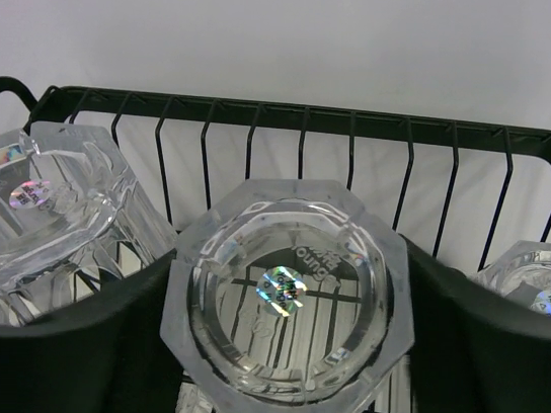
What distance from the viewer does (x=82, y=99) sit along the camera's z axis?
212 mm

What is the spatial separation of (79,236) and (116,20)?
0.419ft

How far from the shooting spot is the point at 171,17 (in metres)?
0.192

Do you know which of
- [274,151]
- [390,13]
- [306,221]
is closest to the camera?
[306,221]

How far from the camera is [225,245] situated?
4.41 inches

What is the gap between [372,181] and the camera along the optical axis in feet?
0.860

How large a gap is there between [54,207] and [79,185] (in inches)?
0.41

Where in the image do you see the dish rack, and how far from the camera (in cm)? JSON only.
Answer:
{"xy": [303, 117], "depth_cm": 19.5}

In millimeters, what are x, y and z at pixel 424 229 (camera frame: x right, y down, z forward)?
(114, 17, 298)

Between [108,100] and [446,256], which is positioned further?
[446,256]

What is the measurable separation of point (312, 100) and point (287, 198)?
0.370 feet

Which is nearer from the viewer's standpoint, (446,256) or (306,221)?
(306,221)

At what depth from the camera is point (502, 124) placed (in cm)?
19.9

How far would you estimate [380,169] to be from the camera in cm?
25.1

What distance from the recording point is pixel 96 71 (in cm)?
23.1

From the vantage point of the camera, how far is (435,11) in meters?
0.162

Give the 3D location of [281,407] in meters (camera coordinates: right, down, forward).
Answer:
(0.001, 0.048, 0.095)

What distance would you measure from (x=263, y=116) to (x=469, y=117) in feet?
0.352
